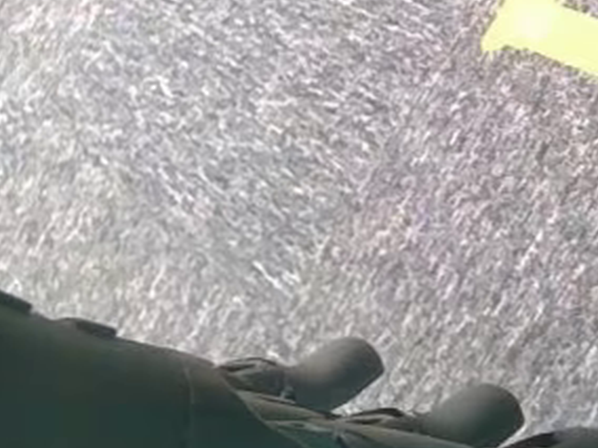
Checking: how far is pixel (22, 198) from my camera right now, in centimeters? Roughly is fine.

115 cm.

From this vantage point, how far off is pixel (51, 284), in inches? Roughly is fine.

42 in.

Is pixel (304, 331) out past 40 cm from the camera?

Yes.

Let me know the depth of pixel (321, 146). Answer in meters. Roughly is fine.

0.86 m.

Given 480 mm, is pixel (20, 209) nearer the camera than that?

No.

